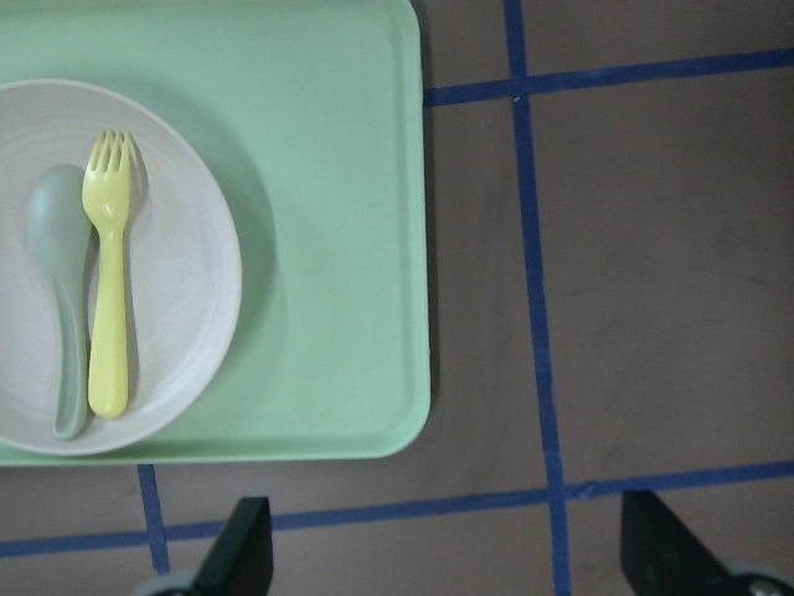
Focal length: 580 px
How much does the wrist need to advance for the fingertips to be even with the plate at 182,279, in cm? Roughly 17.5cm.
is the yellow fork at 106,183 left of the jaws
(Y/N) Y.
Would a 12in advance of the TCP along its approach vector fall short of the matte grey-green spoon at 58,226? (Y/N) N.
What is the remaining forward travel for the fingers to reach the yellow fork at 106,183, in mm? 162mm in the pointing direction.
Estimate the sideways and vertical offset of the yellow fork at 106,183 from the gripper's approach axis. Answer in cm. The gripper should go 17.3cm left and 10.5cm up.
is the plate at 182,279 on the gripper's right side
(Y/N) N.
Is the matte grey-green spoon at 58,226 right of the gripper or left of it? For the matte grey-green spoon at 58,226, it's left.
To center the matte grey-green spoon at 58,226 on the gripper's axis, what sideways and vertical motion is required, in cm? Go 20.3cm left and 8.2cm up.
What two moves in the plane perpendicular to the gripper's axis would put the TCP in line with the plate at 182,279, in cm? The gripper should go 13.8cm left and 5.1cm up.
